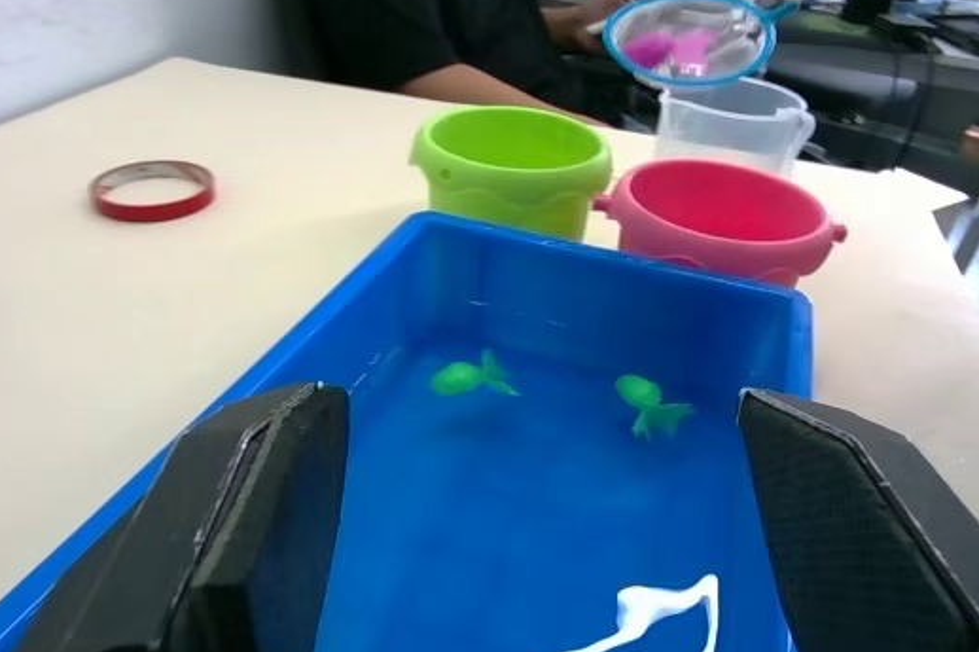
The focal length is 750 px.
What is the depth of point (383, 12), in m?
0.896
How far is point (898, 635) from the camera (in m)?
0.064
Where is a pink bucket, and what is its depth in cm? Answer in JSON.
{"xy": [726, 218], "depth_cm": 45.2}
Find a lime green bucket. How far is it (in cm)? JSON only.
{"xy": [553, 175], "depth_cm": 41.6}
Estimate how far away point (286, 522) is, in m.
0.068
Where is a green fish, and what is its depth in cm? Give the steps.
Pixel: (642, 393)
Edges: (620, 394), (675, 428)
Apparent size = √((675 - 620)² + (428 - 394)²) = 65 px
True size ≈ 3.1 cm
Distance from the camera = focal length × true size / apparent size = 750 × 3.1 / 65 = 35.8 cm
